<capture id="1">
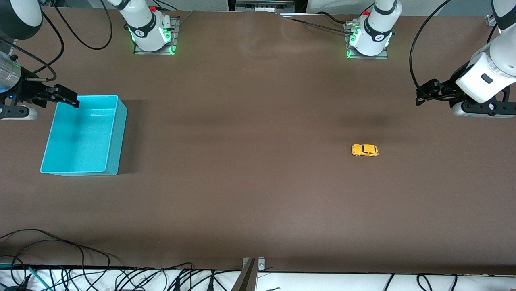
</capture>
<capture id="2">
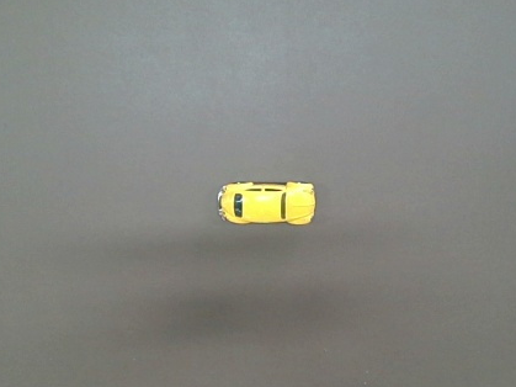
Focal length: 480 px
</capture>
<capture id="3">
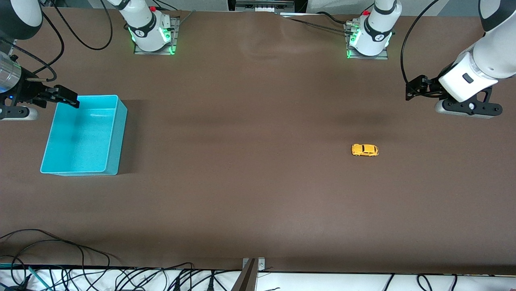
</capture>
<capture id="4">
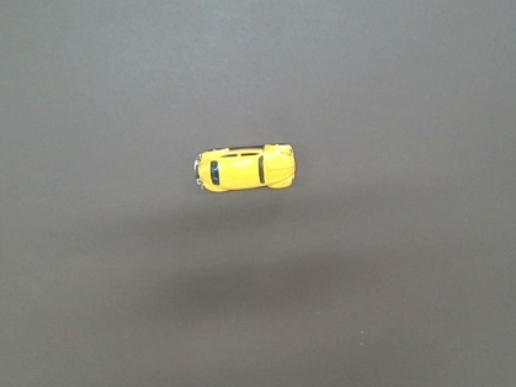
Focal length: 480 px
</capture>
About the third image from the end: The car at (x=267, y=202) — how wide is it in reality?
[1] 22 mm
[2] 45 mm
2
